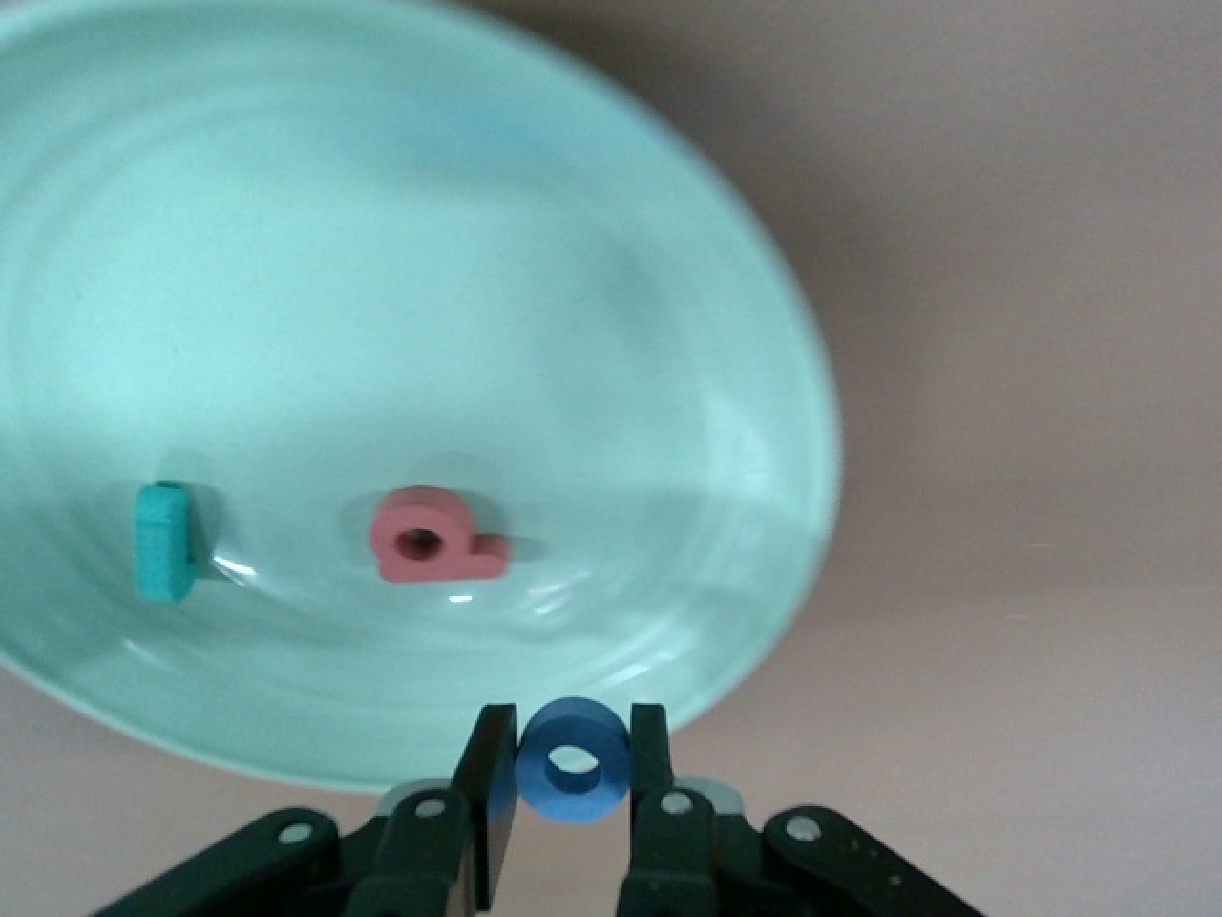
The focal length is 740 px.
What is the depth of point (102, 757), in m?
0.242
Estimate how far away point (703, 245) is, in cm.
13.3
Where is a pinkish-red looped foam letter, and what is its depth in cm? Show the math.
Location: (422, 533)
Edges: (369, 534), (501, 534)
Size in the image = 501 - 369 = 132 px
Real size ~ 3.2 cm
Depth = focal length * real size / size in the image = 740 * 3.2 / 132 = 17.9 cm
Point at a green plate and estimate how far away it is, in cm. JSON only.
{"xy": [337, 253], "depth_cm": 14.5}
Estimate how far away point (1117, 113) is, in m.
0.142
